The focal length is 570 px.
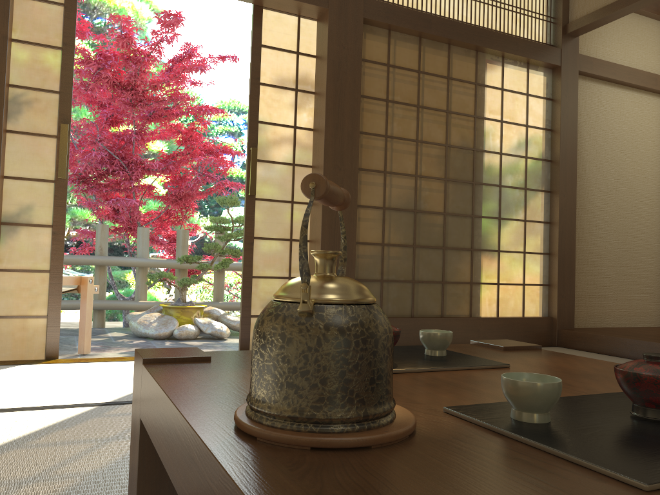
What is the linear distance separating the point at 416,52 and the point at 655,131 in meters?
2.55

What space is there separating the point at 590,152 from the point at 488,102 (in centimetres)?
110

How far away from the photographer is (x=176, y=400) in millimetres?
786

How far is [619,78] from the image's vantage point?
4839 mm

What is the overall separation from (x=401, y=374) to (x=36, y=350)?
2722 mm

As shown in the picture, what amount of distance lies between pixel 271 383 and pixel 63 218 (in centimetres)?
294

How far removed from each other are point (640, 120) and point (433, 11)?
226cm

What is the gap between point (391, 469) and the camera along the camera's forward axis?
540 mm

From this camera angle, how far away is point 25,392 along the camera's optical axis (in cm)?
229

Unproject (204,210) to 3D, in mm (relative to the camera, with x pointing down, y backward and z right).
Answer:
(-632, -9740, -2136)

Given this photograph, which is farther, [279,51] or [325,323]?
[279,51]

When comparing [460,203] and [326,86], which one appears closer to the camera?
[326,86]

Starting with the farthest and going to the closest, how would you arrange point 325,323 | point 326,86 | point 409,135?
1. point 409,135
2. point 326,86
3. point 325,323

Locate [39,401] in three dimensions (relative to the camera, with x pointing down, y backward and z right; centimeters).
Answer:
(58, -214, -109)

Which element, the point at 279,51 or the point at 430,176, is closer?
the point at 279,51

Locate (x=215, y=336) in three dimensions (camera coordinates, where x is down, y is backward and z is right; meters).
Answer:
(0.78, -4.99, -1.00)

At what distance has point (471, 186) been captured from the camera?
427cm

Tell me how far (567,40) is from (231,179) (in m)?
6.44

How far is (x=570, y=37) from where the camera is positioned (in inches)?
181

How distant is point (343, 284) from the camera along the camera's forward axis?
0.66 metres

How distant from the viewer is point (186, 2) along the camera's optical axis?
9714 millimetres

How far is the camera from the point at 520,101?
14.7ft

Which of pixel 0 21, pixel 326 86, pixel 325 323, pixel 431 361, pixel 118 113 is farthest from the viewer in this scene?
pixel 118 113
